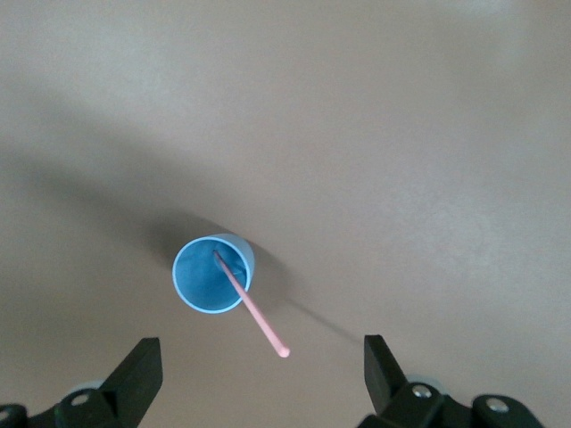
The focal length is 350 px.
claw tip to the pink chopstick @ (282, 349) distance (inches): 4.1
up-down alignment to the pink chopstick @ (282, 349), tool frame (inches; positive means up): -2.1
